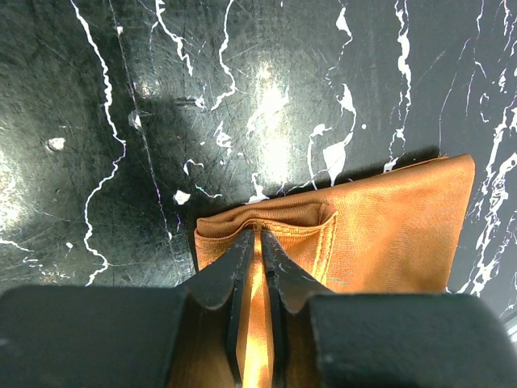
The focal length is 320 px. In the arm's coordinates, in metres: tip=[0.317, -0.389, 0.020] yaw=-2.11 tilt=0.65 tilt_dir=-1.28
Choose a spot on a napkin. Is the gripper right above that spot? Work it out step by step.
Napkin: at (388, 225)
Spot straight below the gripper: (255, 237)
Offset right in the picture ≈ 0.094 m
Offset up in the picture ≈ -0.016 m (measured in the arm's xy plane; from this camera angle, the point appears above the landing spot)
Picture right, in the arm's axes = (cos(yaw), sin(yaw)) = (cos(-2.11), sin(-2.11)) = (-0.513, -0.858)
Picture up, in the arm's axes = (-sin(yaw), cos(yaw)) = (0.858, -0.513)
Move = offset right * picture right + offset up * picture up = 0.094 * (-0.513, -0.858) + (-0.016) * (0.858, -0.513) = (-0.062, -0.072) m
Target = tip + move = (0.317, -0.389) + (-0.062, -0.072) = (0.255, -0.461) m
Distance to move = sqrt((-0.062)^2 + (-0.072)^2) = 0.095 m
Lined up (within 0.02 m)? 0.095 >= 0.02, so no
